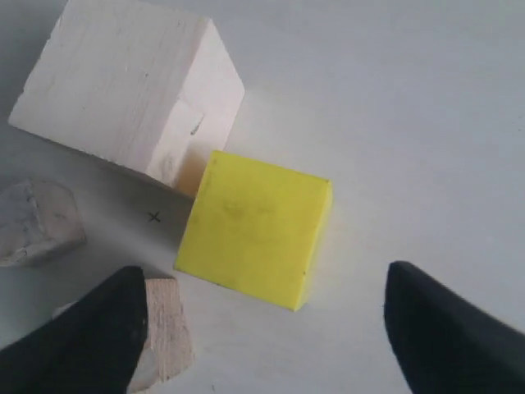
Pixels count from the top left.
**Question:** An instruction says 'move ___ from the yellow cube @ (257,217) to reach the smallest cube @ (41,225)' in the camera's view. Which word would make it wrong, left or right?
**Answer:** right

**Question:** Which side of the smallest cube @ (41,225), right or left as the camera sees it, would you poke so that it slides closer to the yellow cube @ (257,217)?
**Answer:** left

